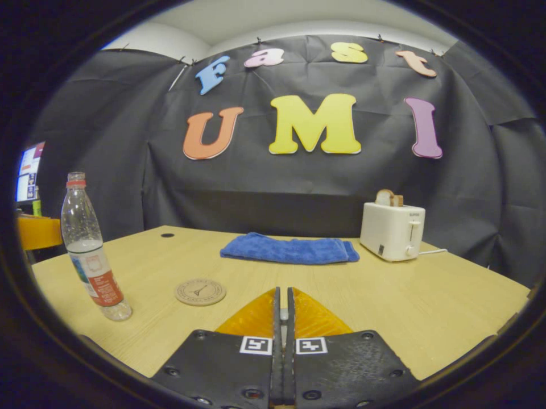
Q: Depth estimate for the folded blue towel at column 290, row 250, please. (Unit: m) Reply in plain English.
A: That's 0.507 m.
Q: What distance is there between the coaster at column 200, row 292 and the spot at pixel column 399, row 330? (Unit: m) Reply in plain English.
A: Just about 0.323 m.
Q: checking depth order, the spot at pixel column 269, row 216 or the spot at pixel column 362, row 234 nearer the camera? Reply in plain English.
A: The spot at pixel column 362, row 234, I think.
Q: Estimate how far from the lens the coaster at column 200, row 292 is. (Unit: m) Reply in plain English.
A: Around 0.273 m.
Q: How far does the camera sit from the white toaster at column 392, row 229? (Unit: m) Reply in plain English.
A: 0.420 m or so.
